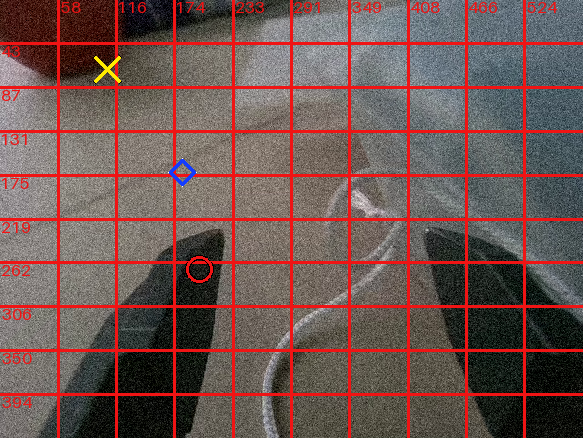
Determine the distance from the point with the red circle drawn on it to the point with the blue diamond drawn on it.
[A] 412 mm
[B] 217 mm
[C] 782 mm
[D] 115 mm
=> D
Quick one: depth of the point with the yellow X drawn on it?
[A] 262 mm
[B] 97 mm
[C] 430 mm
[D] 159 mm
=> A
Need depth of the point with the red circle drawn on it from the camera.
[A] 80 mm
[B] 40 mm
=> A
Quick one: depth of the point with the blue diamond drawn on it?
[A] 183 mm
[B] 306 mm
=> A
